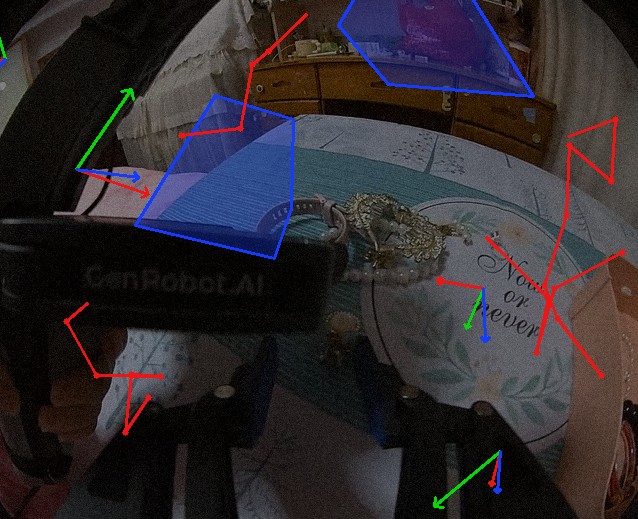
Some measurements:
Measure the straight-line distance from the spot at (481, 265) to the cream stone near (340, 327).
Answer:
10.9 cm.
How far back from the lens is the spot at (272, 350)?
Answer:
10.7 cm.
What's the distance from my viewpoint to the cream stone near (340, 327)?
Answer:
13.3 cm.
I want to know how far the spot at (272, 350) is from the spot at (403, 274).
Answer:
9.0 cm.
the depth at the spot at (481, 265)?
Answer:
15.3 cm.
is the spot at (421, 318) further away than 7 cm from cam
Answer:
Yep.
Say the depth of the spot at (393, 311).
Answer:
14.0 cm.
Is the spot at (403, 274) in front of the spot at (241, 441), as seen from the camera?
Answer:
Nope.
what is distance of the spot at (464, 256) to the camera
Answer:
16.0 cm.
